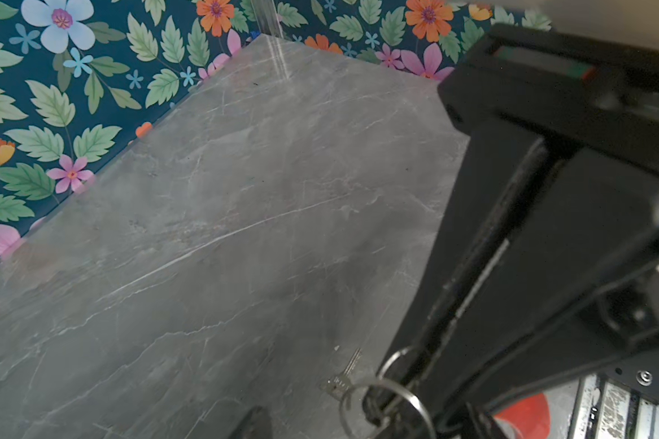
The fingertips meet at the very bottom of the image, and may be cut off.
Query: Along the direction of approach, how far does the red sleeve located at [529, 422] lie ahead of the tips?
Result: around 5.5cm
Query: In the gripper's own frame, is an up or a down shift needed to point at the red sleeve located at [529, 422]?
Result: down
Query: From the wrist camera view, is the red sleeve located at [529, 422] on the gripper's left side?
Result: no
